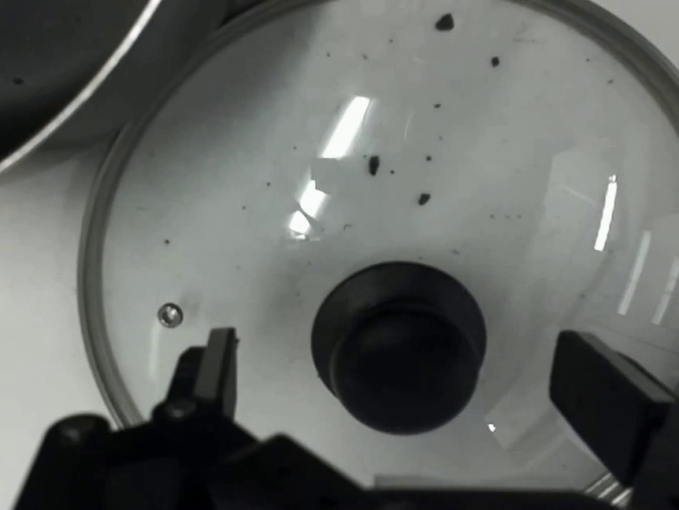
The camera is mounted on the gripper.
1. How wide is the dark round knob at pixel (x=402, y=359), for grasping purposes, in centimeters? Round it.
5 cm
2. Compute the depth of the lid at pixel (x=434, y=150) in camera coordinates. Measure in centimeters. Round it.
21 cm
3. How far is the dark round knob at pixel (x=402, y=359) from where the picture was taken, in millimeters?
194 mm
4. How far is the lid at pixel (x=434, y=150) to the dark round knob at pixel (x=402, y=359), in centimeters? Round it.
8 cm
